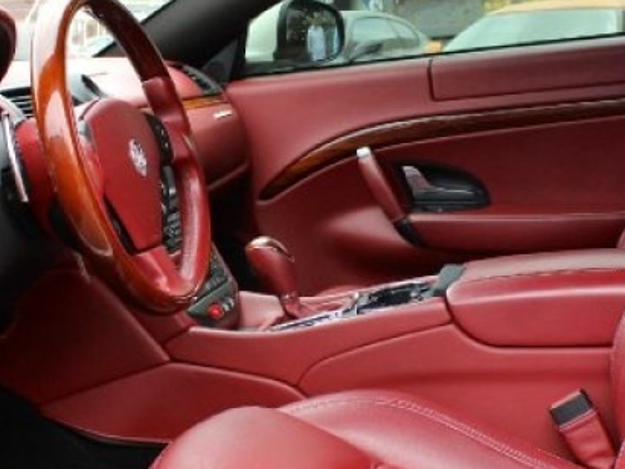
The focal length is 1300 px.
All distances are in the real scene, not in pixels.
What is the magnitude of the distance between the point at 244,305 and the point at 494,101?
0.99m

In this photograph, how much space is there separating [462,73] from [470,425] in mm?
1392

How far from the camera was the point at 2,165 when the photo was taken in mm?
2086

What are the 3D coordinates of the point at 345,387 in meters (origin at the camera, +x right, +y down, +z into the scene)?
(0.06, 0.27, 2.32)

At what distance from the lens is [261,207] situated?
133 inches

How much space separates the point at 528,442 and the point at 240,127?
4.66 feet

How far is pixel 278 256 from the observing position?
8.69ft

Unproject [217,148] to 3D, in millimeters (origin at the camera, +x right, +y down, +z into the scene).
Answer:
(-226, -206, 3099)

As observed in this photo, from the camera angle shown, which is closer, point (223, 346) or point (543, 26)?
point (223, 346)

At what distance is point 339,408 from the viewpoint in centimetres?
206

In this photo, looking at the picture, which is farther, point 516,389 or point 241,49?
point 241,49

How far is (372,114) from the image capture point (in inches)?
130

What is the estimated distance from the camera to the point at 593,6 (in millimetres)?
3184

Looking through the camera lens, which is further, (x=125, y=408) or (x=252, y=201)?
(x=252, y=201)

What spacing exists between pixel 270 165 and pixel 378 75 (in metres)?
0.36

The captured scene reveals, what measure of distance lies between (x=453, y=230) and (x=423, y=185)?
6.0 inches

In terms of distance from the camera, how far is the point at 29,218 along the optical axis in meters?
2.11

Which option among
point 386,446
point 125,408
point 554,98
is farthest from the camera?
point 554,98

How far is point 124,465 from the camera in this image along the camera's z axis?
2.39 m

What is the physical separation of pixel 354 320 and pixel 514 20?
3.93 feet

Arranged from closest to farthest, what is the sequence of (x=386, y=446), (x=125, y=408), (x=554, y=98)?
(x=386, y=446), (x=125, y=408), (x=554, y=98)

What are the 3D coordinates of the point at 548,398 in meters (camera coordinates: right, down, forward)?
(0.39, 0.27, 2.15)

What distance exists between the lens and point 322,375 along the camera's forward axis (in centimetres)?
235
